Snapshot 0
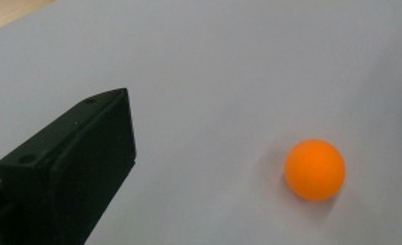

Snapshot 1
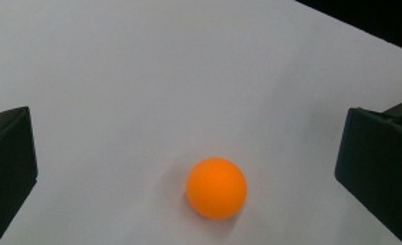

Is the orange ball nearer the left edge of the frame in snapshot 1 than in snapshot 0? yes
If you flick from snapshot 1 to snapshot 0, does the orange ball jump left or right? right
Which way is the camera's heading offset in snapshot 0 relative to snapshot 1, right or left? left
